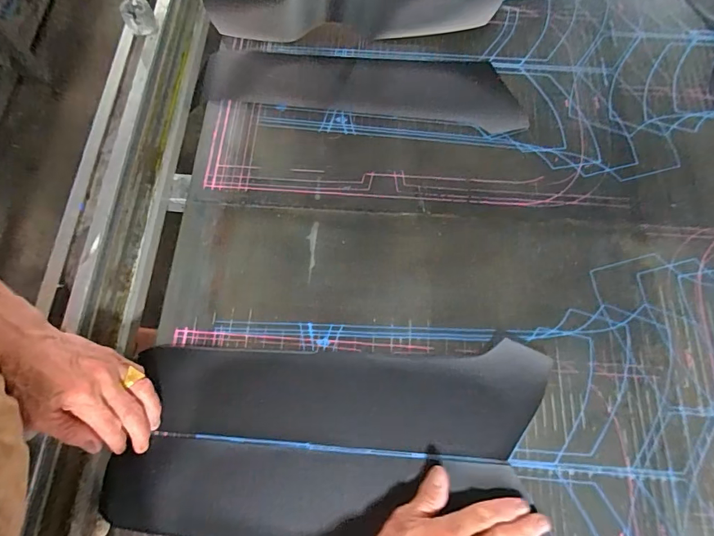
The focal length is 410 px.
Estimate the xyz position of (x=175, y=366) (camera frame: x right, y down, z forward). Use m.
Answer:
(-0.196, 0.106, 0.439)

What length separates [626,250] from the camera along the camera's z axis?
1.609ft

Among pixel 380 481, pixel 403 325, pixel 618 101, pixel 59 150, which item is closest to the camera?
pixel 380 481

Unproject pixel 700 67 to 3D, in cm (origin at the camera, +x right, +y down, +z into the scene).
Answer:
(46.0, -26.9, 56.3)

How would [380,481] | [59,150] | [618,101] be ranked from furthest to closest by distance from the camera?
[59,150] → [618,101] → [380,481]

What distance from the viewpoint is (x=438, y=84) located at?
551 mm

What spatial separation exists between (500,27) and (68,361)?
66.2 cm

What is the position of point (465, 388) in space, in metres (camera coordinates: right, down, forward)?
(0.114, 0.127, 0.436)

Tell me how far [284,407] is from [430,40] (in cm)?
51.5

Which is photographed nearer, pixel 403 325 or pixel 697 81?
pixel 403 325

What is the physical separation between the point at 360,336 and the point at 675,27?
61.7 centimetres

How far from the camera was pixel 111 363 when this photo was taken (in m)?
0.398

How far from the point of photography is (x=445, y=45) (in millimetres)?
573

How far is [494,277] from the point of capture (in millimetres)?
474

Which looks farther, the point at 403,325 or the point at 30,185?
the point at 30,185

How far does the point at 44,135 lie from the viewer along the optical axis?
4.926 ft

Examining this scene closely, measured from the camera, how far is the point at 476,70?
56.1 centimetres

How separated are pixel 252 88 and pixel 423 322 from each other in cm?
38.2

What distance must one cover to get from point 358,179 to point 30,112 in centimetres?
156.1

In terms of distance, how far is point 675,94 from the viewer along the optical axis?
55.2 cm

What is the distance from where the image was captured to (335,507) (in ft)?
1.318

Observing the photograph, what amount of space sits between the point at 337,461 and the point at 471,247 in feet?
0.909

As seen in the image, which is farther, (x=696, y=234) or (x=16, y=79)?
(x=16, y=79)
